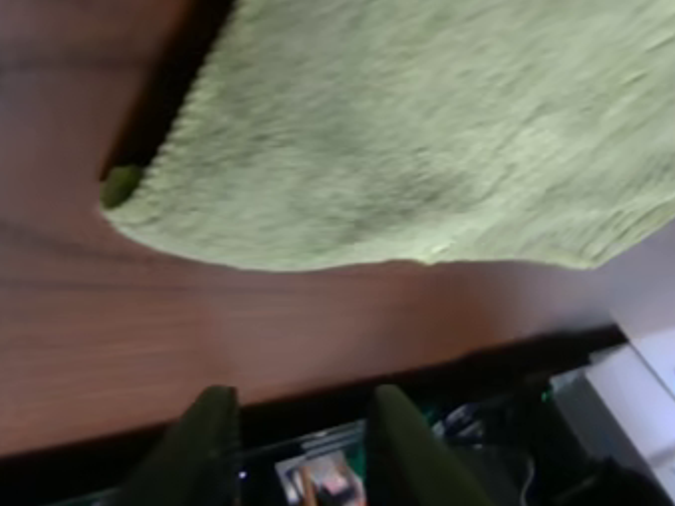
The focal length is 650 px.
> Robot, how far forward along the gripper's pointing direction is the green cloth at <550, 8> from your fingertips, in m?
~0.09 m
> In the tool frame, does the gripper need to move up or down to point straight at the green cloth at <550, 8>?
Up
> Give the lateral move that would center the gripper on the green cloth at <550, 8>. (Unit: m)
Right by 0.06 m
